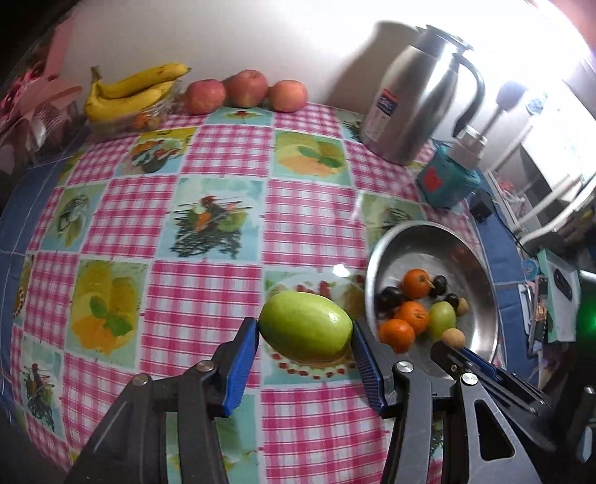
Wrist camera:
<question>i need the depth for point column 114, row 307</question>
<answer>approx. 179 millimeters</answer>
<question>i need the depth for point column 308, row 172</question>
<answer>approx. 298 millimeters</answer>
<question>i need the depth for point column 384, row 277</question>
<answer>approx. 253 millimeters</answer>
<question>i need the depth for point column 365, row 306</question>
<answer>approx. 205 millimeters</answer>
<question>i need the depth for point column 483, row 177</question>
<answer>approx. 456 millimeters</answer>
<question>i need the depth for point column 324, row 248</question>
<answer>approx. 255 millimeters</answer>
